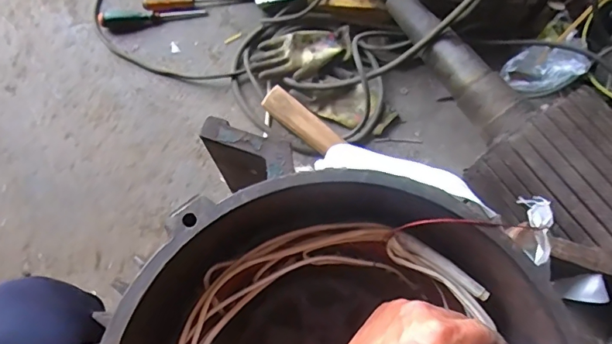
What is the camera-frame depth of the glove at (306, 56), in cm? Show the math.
Edges: (250, 60), (351, 50)
Actual size parallel to the image plane ≈ 20.1 cm
Apparent size = √((351 − 250)² + (60 − 50)²) = 101 px
Focal length ≈ 460 px
Depth = focal length × actual size / apparent size = 460 × 20.1 / 101 = 91.5 cm
